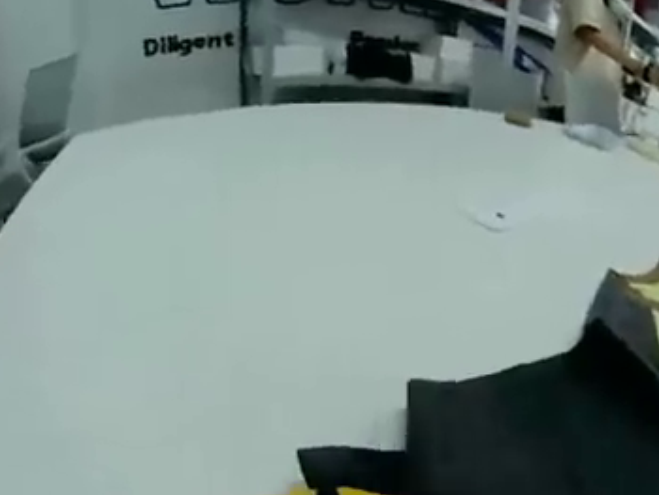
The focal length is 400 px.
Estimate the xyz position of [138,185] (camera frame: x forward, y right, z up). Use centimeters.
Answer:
(39.2, -20.3, 7.3)

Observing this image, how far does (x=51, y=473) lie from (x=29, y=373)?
6.3 centimetres

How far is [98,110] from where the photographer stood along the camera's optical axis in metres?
1.805

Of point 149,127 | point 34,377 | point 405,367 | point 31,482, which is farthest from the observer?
point 149,127

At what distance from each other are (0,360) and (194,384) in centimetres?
11.4

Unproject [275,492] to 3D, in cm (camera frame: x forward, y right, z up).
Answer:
(13.0, -2.1, -9.2)

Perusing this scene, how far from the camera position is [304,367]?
19.6cm

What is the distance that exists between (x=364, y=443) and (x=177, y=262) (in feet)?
0.586

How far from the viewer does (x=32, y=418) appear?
0.130 meters

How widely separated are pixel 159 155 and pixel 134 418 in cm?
43.1

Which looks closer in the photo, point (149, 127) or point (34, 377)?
point (34, 377)

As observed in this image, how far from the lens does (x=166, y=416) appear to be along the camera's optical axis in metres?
0.152

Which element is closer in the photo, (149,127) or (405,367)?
(405,367)

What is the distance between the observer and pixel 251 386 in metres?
0.178

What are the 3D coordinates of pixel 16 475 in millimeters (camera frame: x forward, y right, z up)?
(104, -128, -84)

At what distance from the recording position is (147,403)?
156 mm

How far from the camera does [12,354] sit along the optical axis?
0.158m

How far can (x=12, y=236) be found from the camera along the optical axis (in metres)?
0.264

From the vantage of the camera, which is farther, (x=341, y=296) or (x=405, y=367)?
(x=341, y=296)

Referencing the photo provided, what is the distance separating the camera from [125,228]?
0.981ft

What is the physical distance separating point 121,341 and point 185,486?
0.306ft

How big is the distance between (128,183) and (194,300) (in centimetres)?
23.6

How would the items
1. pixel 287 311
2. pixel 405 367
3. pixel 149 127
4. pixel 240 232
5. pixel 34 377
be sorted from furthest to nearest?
pixel 149 127
pixel 240 232
pixel 287 311
pixel 405 367
pixel 34 377
